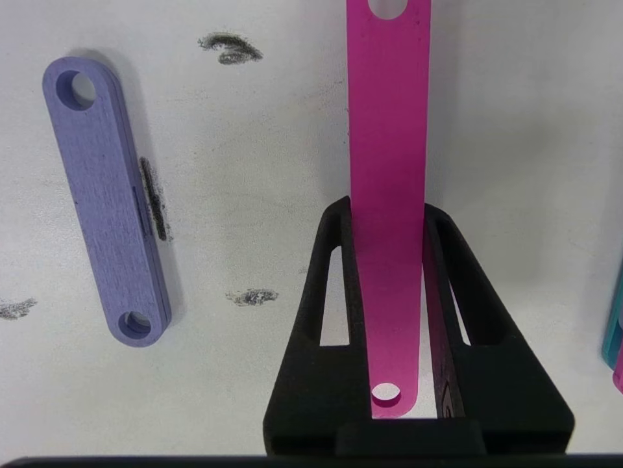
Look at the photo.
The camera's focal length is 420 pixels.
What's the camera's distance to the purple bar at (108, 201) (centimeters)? Relative to the camera, the purple bar at (108, 201) sits at a depth of 12.1cm.
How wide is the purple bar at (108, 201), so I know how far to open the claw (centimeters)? From the image, the width of the purple bar at (108, 201) is estimated at 2.0cm.
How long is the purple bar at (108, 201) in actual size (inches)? Lengthwise, the purple bar at (108, 201) comes in at around 3.4in.
